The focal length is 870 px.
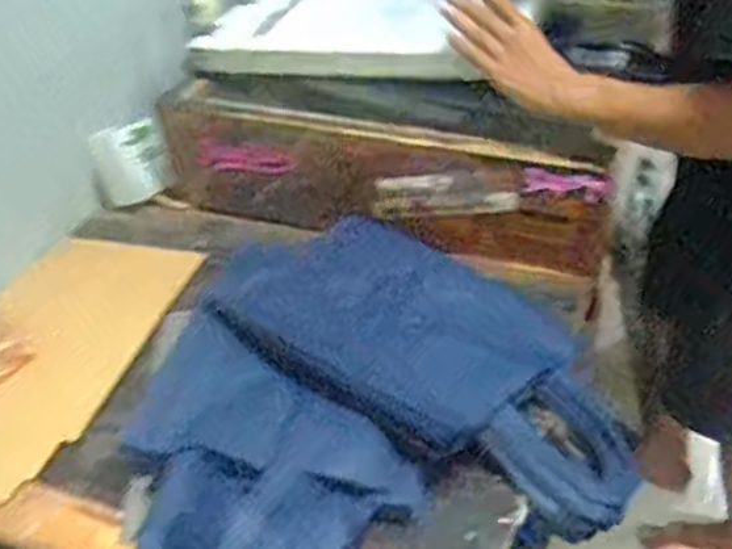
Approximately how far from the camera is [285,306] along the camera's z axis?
979 millimetres

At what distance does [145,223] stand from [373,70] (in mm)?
384

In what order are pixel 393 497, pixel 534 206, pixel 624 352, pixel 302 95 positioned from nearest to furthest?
pixel 393 497 → pixel 534 206 → pixel 302 95 → pixel 624 352

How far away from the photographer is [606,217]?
97.0cm

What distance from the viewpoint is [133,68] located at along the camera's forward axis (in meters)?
1.318

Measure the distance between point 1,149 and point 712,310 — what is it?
1.135 metres

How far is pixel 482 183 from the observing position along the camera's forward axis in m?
1.025

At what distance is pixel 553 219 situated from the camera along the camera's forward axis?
100.3 cm

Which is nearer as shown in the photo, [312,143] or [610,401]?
[312,143]

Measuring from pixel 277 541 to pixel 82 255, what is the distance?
0.540m

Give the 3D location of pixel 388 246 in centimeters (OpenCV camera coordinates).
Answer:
(2.7, -3.4, 105.6)

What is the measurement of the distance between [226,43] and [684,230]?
76.2cm

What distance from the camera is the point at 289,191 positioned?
1158 mm

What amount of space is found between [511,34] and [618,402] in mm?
916

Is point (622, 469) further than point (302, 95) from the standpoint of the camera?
No

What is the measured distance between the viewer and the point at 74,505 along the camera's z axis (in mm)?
841

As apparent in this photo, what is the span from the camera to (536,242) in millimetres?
1032

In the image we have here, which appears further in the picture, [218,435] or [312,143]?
[312,143]

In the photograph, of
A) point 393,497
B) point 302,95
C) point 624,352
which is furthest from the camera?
point 624,352

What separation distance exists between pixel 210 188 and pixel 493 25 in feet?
1.460

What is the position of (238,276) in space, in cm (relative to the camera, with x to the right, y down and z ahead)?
(-15.3, 0.2, 105.2)

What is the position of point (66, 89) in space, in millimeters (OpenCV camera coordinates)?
(-419, -258, 1228)

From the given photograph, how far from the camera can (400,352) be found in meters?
0.885
